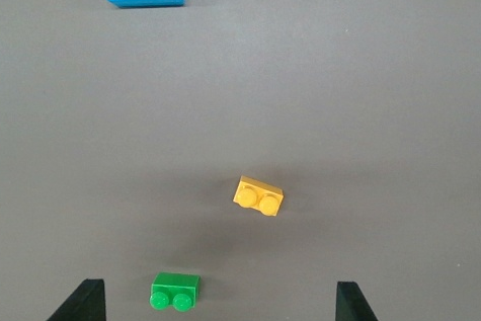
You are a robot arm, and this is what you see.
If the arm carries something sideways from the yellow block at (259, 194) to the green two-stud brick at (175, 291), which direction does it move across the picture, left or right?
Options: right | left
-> left
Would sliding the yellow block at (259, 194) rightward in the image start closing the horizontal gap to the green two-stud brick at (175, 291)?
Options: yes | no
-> no
